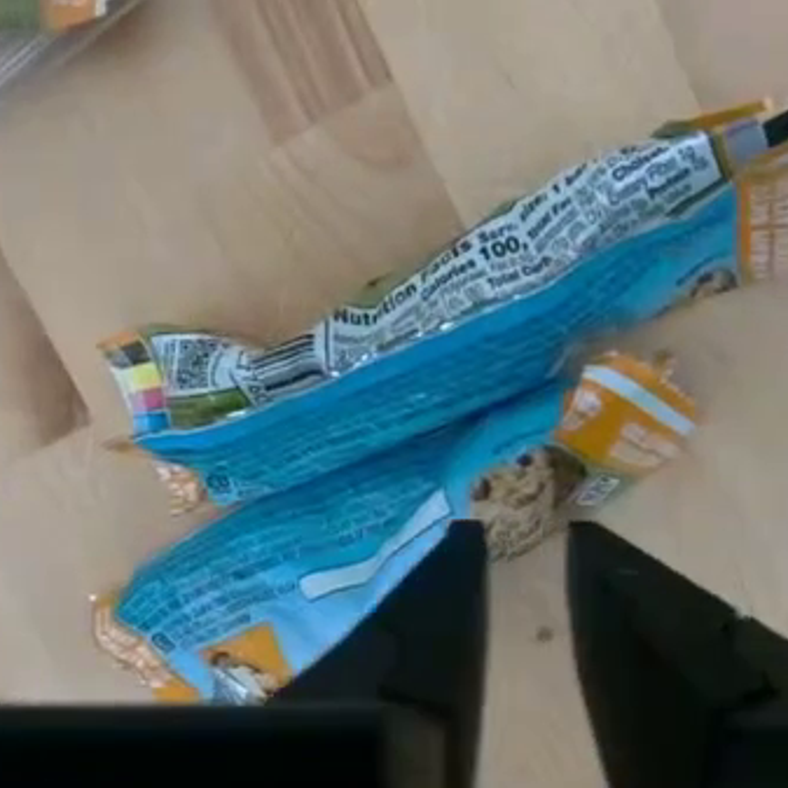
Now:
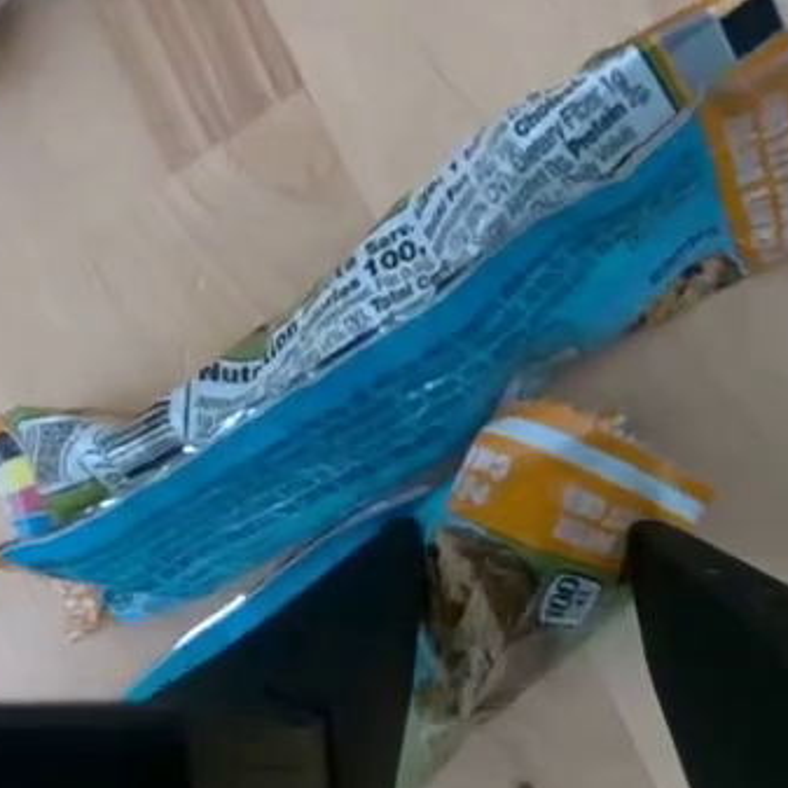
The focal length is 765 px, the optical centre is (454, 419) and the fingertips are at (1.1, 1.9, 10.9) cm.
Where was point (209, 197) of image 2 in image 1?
[307, 165]
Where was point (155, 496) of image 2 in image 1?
[293, 406]
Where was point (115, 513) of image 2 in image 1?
[258, 416]
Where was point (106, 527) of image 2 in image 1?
[245, 426]
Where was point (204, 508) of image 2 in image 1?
[324, 418]
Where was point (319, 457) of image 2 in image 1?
[424, 387]
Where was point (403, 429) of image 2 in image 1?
[492, 372]
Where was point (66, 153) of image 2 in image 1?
[182, 120]
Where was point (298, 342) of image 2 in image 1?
[419, 301]
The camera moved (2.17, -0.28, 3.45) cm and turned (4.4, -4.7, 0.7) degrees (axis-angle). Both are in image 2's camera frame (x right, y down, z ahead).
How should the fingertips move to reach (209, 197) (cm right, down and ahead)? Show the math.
Same point in image 1: (307, 165)
Lens distortion: small
With the camera's turn undone = (307, 165) rotated by (-4.4, 4.7, -0.7) degrees = (371, 233)
Parallax in x = 371 - 209 = 162 px
Pixels from centre = 371 - 454 = -83 px
Depth = (focal length * move right - pixels from centre * move ahead) / parallax = (765 * 2.17 - (-83) * 3.45) / 162 = (1660.05 - (-286.35)) / 162 = 1946.4 / 162 = 12.0 cm
Right of the camera = (x - centre x) * depth / focal length = (209 - 454) * 12.0 / 765 = -3.8 cm
Down from the camera = (y - centre y) * depth / focal length = (197 - 419) * 12.0 / 765 = -3.5 cm
From the fingertips = (right, down, depth) - fingertips = (-3.8, -3.5, 12.0) - (1.1, 1.9, 10.9) = (-4.9, -5.4, 1.1) cm
Would closing now pinch that exact spot? no
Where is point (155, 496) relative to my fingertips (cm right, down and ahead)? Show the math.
Same point in image 1: (293, 406)
Lens distortion: small
With the camera's turn undone = (293, 406) rotated by (-4.4, 4.7, -0.7) degrees = (358, 466)
Parallax in x = 358 - 155 = 203 px
Pixels from centre = 358 - 454 = -96 px
Depth = (focal length * move right - pixels from centre * move ahead) / parallax = (765 * 2.17 - (-96) * 3.45) / 203 = (1660.05 - (-331.2)) / 203 = 1991.25 / 203 = 9.8 cm
Right of the camera = (x - centre x) * depth / focal length = (155 - 454) * 9.8 / 765 = -3.8 cm
Down from the camera = (y - centre y) * depth / focal length = (496 - 419) * 9.8 / 765 = 1.0 cm
From the fingertips = (right, down, depth) - fingertips = (-3.8, 1.0, 9.8) - (1.1, 1.9, 10.9) = (-4.9, -0.9, -1.1) cm
Would closing now pinch that exact spot? maybe
